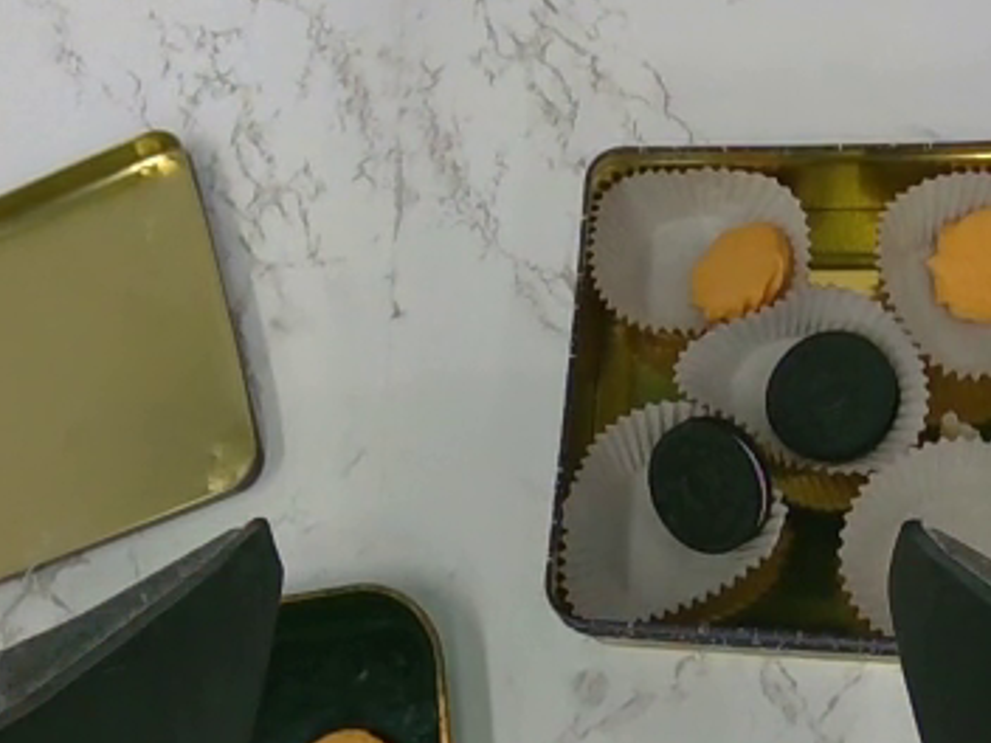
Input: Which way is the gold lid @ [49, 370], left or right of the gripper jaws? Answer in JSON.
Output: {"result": "left"}
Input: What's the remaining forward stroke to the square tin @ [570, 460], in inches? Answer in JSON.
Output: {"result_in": 5.7}
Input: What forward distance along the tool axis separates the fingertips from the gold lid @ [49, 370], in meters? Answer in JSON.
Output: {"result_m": 0.242}
